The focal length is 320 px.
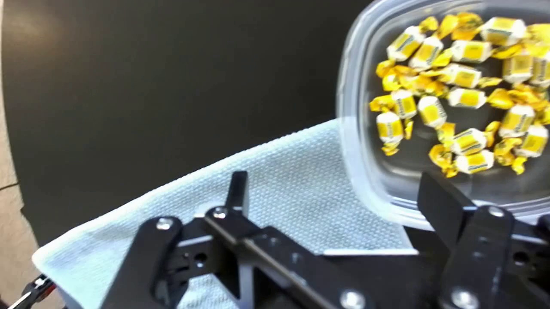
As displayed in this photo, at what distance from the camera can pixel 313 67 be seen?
0.265 m

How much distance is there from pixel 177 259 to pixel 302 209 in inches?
8.35

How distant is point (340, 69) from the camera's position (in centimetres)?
26.0

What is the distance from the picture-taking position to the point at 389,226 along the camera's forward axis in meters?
0.295

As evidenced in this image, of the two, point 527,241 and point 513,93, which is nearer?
point 527,241

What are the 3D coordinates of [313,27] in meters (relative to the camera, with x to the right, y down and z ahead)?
(0.029, -0.104, 0.254)

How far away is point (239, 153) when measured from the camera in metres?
0.305

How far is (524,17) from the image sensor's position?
0.220 metres

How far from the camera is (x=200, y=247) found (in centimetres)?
11.3

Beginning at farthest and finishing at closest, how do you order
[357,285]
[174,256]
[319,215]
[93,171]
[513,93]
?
[93,171] > [319,215] > [513,93] > [174,256] > [357,285]

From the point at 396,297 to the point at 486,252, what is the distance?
0.030 m

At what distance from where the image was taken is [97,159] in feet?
1.136

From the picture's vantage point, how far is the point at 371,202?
0.284m

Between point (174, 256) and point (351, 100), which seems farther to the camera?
point (351, 100)

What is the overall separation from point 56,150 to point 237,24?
25.5 cm

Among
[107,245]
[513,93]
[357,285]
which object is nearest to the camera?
[357,285]

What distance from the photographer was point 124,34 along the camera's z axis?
291mm

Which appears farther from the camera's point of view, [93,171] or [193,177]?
[93,171]

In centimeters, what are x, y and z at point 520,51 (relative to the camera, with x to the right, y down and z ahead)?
(17.0, -7.2, 22.0)

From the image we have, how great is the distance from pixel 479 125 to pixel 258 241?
23.2cm

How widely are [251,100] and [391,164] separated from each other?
13.7 centimetres

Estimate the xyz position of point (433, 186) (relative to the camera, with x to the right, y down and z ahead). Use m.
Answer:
(0.073, 0.014, 0.146)

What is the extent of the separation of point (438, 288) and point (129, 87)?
0.312 meters
